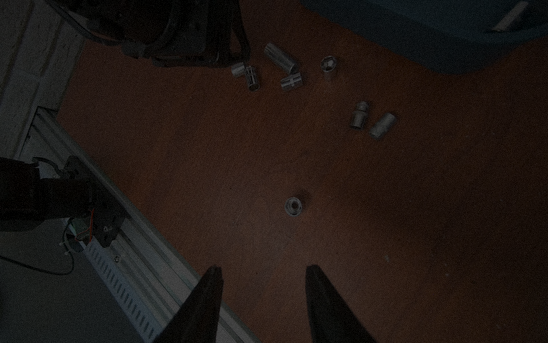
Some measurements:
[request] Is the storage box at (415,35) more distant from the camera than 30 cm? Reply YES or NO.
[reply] NO
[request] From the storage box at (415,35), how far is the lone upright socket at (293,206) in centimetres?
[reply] 17.6
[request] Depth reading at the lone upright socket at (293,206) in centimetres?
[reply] 21.4
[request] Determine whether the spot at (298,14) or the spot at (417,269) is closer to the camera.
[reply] spot at (417,269)
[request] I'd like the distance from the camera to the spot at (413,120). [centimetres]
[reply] 19.0
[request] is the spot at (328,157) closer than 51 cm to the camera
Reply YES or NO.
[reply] YES
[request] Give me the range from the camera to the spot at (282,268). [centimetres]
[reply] 22.3
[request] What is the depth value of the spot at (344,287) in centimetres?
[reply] 19.8
